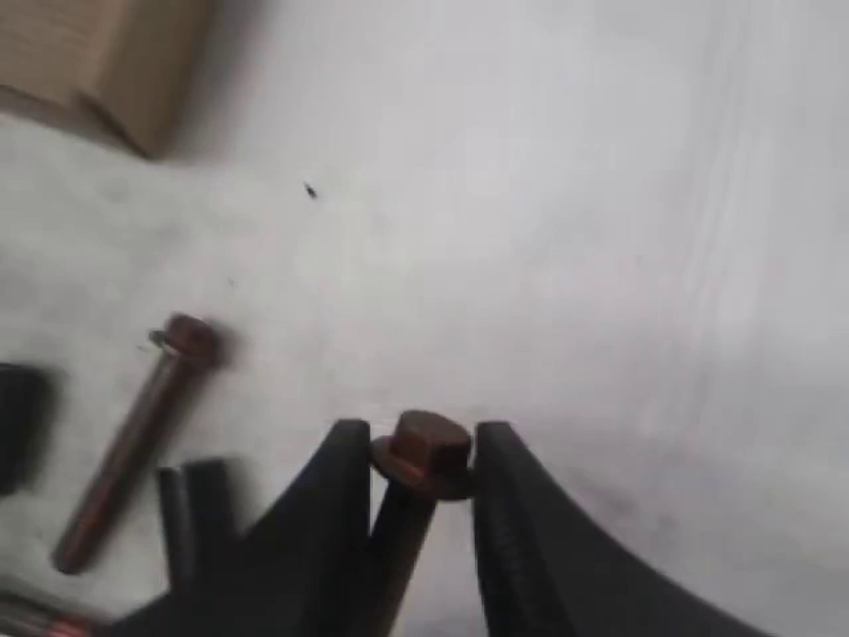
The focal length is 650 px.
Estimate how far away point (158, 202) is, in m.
0.207
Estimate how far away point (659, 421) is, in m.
0.193
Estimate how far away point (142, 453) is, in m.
0.191
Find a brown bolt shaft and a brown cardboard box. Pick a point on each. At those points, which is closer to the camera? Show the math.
Brown bolt shaft: pixel (190, 344), depth ≈ 18.9 cm
Brown cardboard box: pixel (101, 65), depth ≈ 16.8 cm
Compare the depths: 16.8 < 18.9
Answer: brown cardboard box
